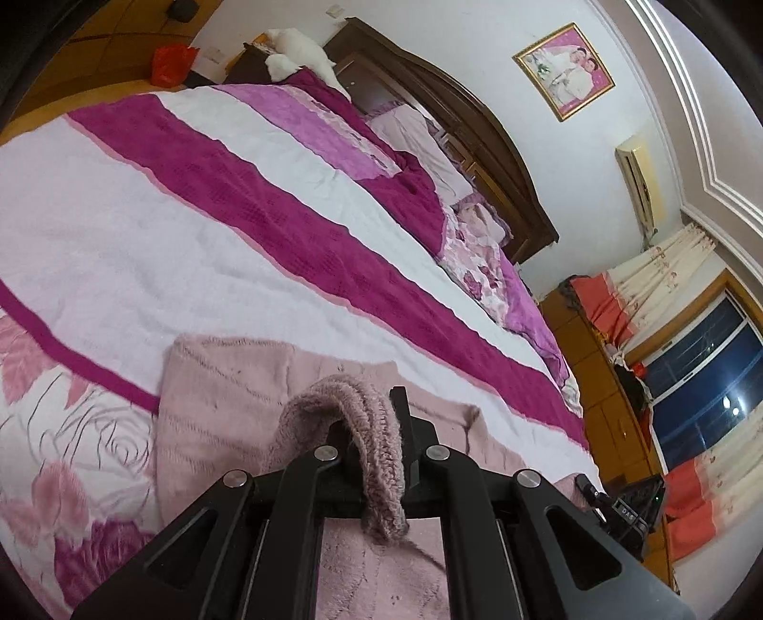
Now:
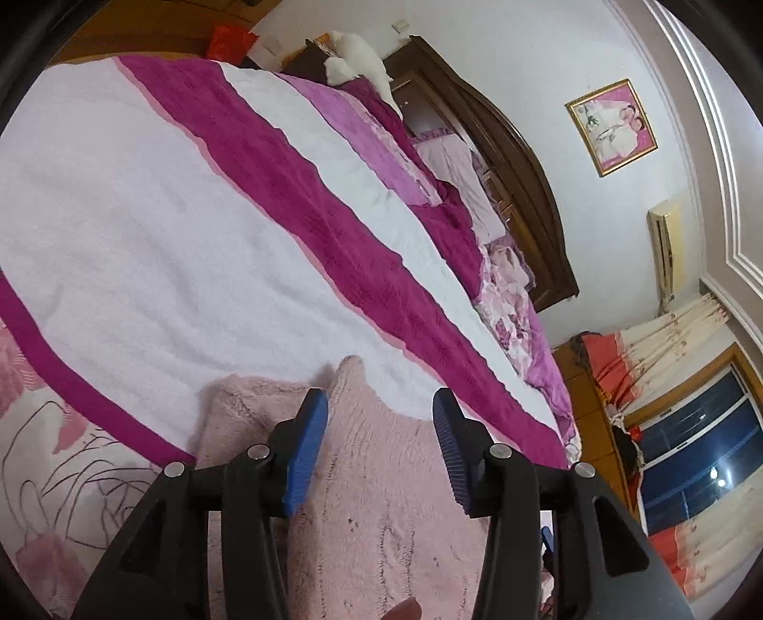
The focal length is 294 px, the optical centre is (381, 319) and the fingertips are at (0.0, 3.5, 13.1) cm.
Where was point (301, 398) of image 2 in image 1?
[242, 347]
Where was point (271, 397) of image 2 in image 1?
[217, 348]
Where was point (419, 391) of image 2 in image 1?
[367, 340]
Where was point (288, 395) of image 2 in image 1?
[231, 346]
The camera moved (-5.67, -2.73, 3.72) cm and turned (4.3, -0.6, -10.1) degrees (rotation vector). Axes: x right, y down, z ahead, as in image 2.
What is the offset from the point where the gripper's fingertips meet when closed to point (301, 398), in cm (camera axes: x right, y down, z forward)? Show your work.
In image 1: (242, 347)
Lens distortion: too large to triangulate
Estimated depth: about 15.9 cm
Right of the camera: about -4.6 cm
Down from the camera: about 4.5 cm
From the fingertips = (right, down, depth) - fingertips = (-4.6, 4.5, 15.9) - (0.0, 3.5, 13.1) = (-4.6, 1.0, 2.8) cm
Is that point where the fingertips would close? no
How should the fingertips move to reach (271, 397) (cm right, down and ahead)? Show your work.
In image 1: (217, 348)
Lens distortion: too large to triangulate
Estimated depth: about 14.3 cm
Right of the camera: about -5.8 cm
Down from the camera: about 4.1 cm
From the fingertips = (right, down, depth) - fingertips = (-5.8, 4.1, 14.3) - (0.0, 3.5, 13.1) = (-5.8, 0.6, 1.2) cm
Is that point where the fingertips would close? no
